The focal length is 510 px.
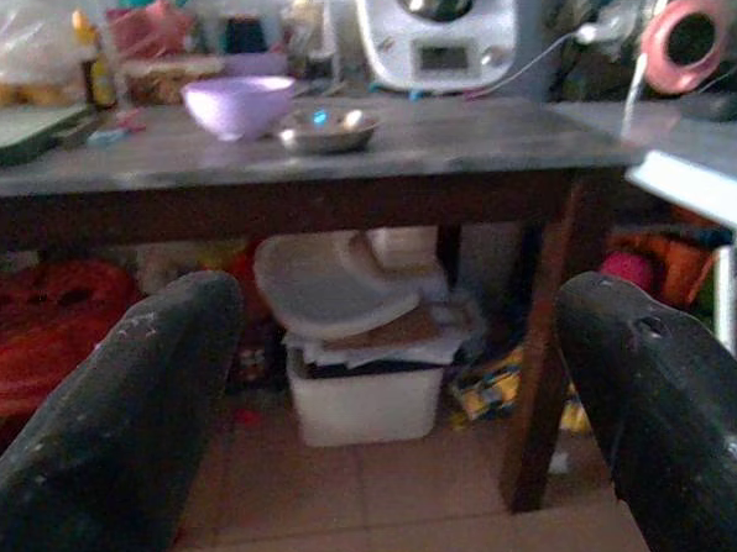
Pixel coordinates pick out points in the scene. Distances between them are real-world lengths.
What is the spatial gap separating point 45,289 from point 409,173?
0.656m

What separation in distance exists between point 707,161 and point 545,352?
1.111 feet

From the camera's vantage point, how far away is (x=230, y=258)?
3.698 feet

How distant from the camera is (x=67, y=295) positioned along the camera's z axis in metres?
0.821

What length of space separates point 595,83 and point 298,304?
2.475ft

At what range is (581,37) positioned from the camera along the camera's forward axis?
0.914 m

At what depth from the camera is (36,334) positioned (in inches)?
28.40

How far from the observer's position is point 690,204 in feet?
1.751

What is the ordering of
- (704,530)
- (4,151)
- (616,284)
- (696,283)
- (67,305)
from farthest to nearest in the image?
(696,283), (67,305), (4,151), (616,284), (704,530)

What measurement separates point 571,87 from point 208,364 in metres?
1.161

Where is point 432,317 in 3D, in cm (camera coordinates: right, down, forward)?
(13.5, 8.9, 107.8)

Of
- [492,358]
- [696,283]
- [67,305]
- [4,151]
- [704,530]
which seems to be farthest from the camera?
[492,358]

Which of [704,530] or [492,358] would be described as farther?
[492,358]

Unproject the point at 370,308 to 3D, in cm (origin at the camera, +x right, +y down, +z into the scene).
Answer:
(0.4, 6.7, 105.3)

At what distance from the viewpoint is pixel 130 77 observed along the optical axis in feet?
2.764

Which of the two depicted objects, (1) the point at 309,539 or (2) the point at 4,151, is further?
(1) the point at 309,539

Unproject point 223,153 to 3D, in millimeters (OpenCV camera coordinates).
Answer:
(-169, -142, 585)

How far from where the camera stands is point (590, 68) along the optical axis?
1.005 meters

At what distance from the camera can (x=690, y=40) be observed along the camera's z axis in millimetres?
813

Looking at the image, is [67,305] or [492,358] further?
[492,358]

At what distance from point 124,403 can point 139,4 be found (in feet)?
3.450

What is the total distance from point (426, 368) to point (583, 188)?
534 millimetres

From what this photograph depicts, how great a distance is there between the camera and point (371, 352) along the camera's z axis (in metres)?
1.006
